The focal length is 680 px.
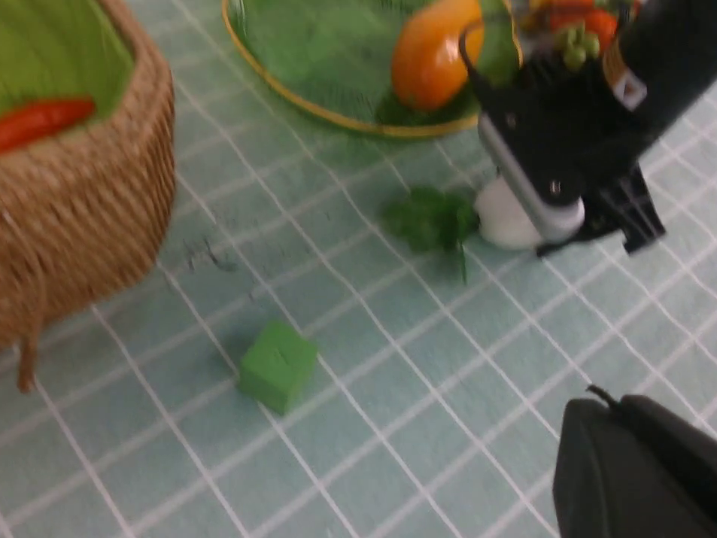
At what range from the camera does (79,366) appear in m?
0.392

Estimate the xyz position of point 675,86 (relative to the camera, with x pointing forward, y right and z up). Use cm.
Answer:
(37.2, 17.0, 9.8)

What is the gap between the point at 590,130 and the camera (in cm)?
40.7

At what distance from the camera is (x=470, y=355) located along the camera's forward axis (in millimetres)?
453

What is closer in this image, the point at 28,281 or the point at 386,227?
the point at 28,281

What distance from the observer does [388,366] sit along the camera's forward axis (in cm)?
43.6

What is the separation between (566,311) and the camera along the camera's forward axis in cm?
49.0

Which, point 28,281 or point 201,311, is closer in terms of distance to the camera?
point 28,281

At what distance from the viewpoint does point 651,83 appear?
377 mm

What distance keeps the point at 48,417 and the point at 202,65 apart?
299 millimetres

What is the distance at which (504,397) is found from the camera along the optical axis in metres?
0.442

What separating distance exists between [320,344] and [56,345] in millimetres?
157

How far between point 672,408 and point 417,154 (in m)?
0.258

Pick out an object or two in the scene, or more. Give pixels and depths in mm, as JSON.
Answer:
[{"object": "orange-yellow mango", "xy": [433, 53], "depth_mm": 518}, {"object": "woven brown wicker basket", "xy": [9, 246], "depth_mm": 329}]

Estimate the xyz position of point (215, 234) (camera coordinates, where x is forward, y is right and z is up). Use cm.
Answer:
(45.9, -9.7, 2.3)

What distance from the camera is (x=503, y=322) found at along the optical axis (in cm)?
47.3

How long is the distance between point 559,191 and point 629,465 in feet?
1.013

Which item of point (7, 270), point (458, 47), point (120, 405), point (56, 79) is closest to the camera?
point (7, 270)
